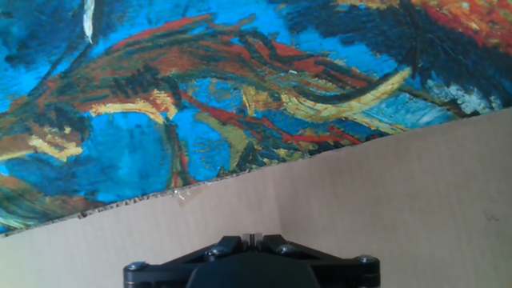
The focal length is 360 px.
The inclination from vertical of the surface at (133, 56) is 90°.
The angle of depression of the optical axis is 87°.
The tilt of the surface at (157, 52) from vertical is 89°.
